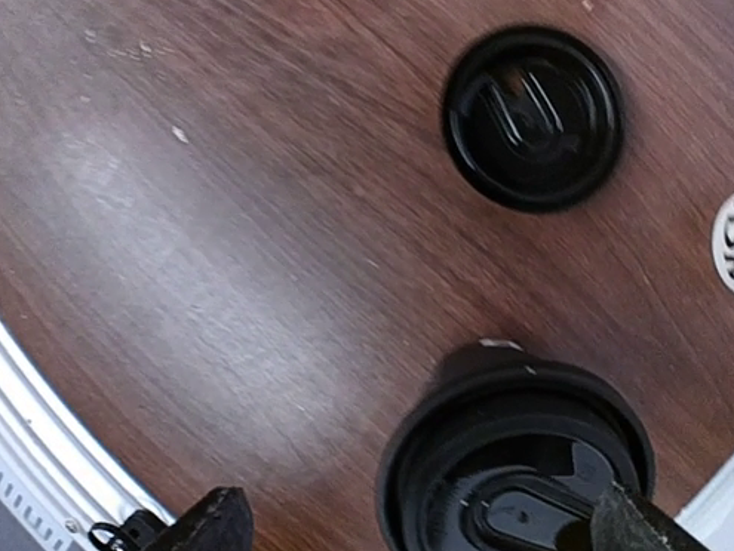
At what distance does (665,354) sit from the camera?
235 millimetres

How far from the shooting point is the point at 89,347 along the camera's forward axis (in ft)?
0.90

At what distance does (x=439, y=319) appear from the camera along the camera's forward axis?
24.8cm

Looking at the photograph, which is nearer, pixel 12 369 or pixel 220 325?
pixel 220 325

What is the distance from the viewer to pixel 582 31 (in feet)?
0.74

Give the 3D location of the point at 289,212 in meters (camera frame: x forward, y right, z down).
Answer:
(0.253, -0.039, -0.032)

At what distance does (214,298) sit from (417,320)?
10.8 centimetres

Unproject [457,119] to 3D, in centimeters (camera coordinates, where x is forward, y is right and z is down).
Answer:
(21.5, 4.0, -7.0)

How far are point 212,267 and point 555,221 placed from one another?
17.8cm

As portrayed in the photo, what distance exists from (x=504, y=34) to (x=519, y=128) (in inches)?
1.81

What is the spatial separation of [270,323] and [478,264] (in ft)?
0.36

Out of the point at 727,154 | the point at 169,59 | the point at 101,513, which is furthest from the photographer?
the point at 101,513

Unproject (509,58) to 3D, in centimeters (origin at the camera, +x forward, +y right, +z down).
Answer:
(21.5, 6.6, -10.2)

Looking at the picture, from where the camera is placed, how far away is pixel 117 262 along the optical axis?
0.27 meters

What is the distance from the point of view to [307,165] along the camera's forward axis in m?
0.25

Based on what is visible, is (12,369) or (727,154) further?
(12,369)

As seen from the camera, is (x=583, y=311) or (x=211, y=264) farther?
(x=211, y=264)

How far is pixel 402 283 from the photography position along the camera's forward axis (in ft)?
0.82

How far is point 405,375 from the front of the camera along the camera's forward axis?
252 mm

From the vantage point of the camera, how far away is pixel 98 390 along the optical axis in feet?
0.90

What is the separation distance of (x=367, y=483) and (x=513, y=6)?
0.880ft

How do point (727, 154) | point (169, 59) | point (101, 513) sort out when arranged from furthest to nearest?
1. point (101, 513)
2. point (169, 59)
3. point (727, 154)

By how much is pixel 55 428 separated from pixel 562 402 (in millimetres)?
311
